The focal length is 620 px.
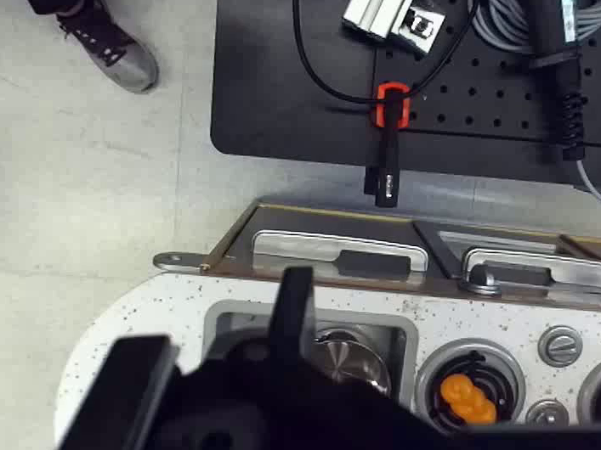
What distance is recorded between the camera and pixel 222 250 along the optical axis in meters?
0.887

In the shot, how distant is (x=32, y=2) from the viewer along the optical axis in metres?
1.066

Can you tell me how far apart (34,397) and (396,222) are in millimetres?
878

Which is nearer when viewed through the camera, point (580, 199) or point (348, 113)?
point (348, 113)

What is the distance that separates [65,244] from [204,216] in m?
0.291

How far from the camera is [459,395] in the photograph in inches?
28.70

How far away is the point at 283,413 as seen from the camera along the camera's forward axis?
0.323ft

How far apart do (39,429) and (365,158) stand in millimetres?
1188

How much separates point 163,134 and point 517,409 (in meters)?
0.886

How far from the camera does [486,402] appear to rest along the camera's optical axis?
2.392 feet

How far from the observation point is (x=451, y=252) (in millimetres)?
970

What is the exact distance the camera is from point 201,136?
130.4 cm

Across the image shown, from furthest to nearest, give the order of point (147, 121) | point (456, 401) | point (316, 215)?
point (147, 121) > point (316, 215) > point (456, 401)

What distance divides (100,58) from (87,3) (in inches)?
3.74

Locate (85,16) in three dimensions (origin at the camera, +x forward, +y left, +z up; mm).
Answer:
(1160, 377, 372)

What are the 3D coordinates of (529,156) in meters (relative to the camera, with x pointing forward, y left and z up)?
(0.555, -0.211, 0.063)

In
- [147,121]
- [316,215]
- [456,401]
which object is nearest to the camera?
[456,401]

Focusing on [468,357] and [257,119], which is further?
[468,357]

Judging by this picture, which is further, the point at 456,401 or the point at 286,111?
the point at 456,401

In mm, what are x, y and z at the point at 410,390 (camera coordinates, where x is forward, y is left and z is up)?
(754, -134, -202)

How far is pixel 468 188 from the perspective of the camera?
1271 mm

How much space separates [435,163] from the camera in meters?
0.566

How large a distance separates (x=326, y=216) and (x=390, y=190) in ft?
1.957
